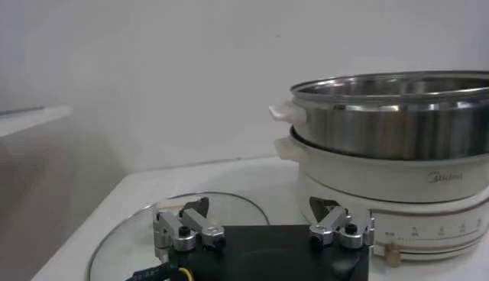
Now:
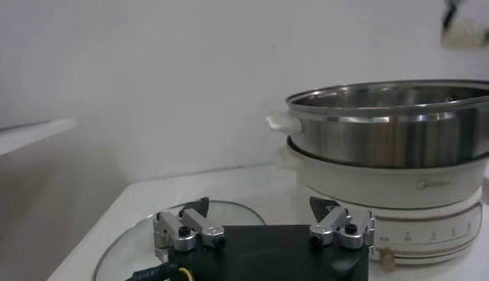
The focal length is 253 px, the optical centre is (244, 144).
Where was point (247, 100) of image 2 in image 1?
[248, 90]
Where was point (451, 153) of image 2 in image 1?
[463, 144]
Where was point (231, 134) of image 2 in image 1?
[231, 125]
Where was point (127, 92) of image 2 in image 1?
[125, 79]
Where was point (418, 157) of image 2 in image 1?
[428, 148]
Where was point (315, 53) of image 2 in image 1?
[319, 43]
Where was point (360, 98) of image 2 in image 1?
[367, 89]
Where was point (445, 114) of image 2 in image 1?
[458, 104]
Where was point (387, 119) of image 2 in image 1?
[397, 108]
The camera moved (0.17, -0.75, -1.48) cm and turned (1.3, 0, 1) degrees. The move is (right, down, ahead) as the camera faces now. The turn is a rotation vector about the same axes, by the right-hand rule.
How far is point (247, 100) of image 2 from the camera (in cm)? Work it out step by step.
In image 1: (248, 90)
Lens distortion: small
Corrected for the turn = (248, 90) rotated by (-1.3, 0, -1) degrees = (247, 96)
Disparity in y = 96 − 100 = -4 px, too small to triangulate
Estimated depth ≈ 69.2 cm
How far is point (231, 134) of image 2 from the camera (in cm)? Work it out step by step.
In image 1: (231, 125)
Lens distortion: small
Corrected for the turn = (231, 125) rotated by (-1.3, 0, -1) degrees = (231, 131)
Disparity in y = 131 − 134 = -3 px, too small to triangulate
Estimated depth ≈ 71.5 cm
